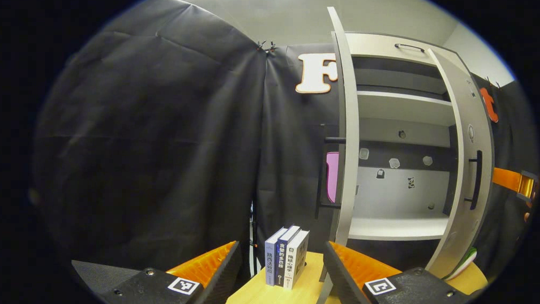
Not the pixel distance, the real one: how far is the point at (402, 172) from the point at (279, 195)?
The distance from the point at (402, 172) to the point at (279, 195) is 22.9 inches.
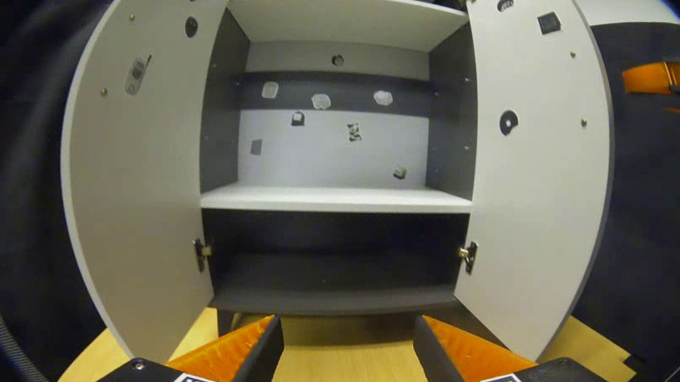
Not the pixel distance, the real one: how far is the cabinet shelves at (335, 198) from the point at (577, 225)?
The distance from the cabinet shelves at (335, 198) to the point at (577, 225) is 13.6 inches.
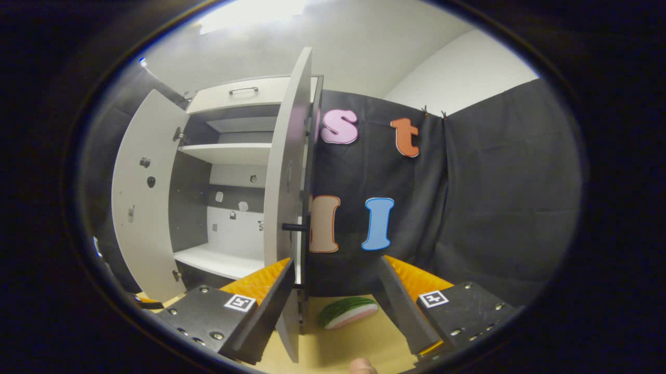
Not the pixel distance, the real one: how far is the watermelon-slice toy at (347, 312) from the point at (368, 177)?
The distance from the watermelon-slice toy at (347, 312) to the point at (368, 177) is 28.3 inches.
